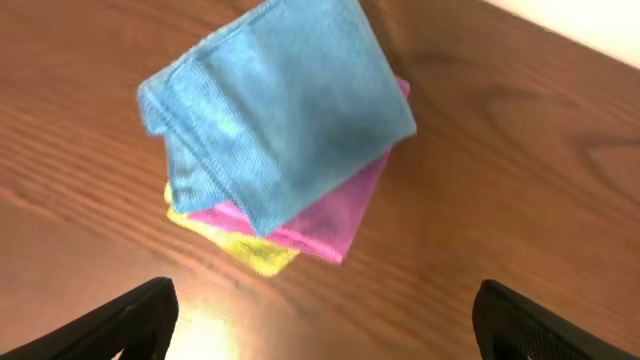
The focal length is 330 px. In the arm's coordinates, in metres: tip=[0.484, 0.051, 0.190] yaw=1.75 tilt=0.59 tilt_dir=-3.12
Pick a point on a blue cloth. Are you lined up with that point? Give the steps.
Blue cloth: pixel (278, 108)
Where the gripper would land: (300, 251)
Offset right in the image ≈ -0.017 m
Offset up in the image ≈ 0.092 m
Image right, in the arm's axes = (cos(yaw), sin(yaw)) = (cos(1.75), sin(1.75)) = (-0.178, 0.984)
Image up, in the arm's axes = (-sin(yaw), cos(yaw)) = (-0.984, -0.178)
Move = offset right · image right + offset up · image up = -0.017 · (-0.178, 0.984) + 0.092 · (-0.984, -0.178) = (-0.088, -0.033) m
Target = tip + move = (0.484, 0.051) + (-0.088, -0.033) = (0.396, 0.018) m
Distance to move = √((-0.088)² + (-0.033)²) = 0.094 m
Lined up (within 0.02 m)? 0.094 ≥ 0.02, so no
